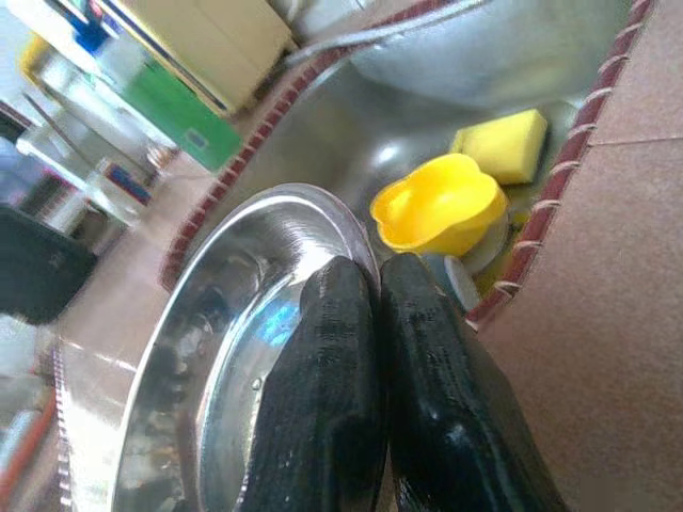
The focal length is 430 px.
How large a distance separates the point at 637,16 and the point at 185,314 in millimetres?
243

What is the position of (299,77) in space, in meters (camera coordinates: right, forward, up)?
(-0.051, 0.532, 0.214)

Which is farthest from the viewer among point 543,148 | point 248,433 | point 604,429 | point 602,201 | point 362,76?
point 362,76

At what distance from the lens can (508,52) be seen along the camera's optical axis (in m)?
0.353

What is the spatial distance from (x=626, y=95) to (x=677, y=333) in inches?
4.11

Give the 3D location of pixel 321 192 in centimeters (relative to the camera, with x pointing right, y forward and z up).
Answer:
(-0.6, 13.5, 1.8)

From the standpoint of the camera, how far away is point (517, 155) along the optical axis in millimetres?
389

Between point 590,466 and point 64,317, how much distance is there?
735 mm

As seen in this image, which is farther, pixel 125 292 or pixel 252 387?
pixel 125 292

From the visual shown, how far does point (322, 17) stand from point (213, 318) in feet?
1.673

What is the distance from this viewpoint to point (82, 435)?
34.2 cm

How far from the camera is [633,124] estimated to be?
159 millimetres

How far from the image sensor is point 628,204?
0.466ft

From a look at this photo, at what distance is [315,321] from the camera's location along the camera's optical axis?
7.0cm

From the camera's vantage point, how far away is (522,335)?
140mm

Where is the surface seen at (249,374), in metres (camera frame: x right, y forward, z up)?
(-0.040, 0.187, -0.054)

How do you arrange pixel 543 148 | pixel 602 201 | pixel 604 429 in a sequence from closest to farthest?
pixel 604 429 < pixel 602 201 < pixel 543 148

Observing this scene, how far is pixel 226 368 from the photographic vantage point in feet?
0.637

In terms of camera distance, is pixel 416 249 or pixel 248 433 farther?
pixel 416 249

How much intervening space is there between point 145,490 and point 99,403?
0.224 metres

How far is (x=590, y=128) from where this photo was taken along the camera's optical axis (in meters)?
0.172

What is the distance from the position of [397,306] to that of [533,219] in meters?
0.113
